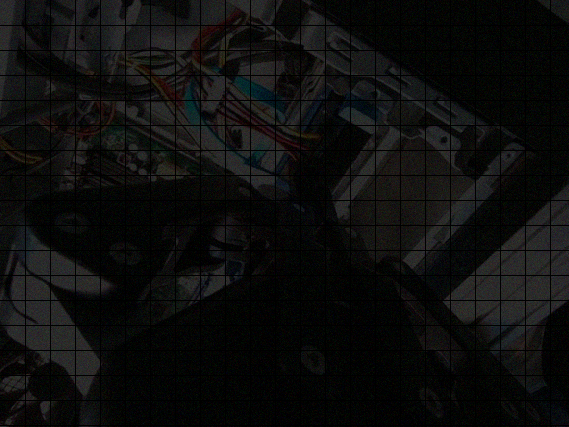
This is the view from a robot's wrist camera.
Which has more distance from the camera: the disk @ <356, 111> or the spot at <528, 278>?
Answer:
The more distant is the spot at <528, 278>.
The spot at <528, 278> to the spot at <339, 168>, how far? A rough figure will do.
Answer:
It's about 13 inches.
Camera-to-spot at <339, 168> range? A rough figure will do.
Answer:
The depth is 6 inches.
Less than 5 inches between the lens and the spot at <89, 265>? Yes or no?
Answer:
Yes
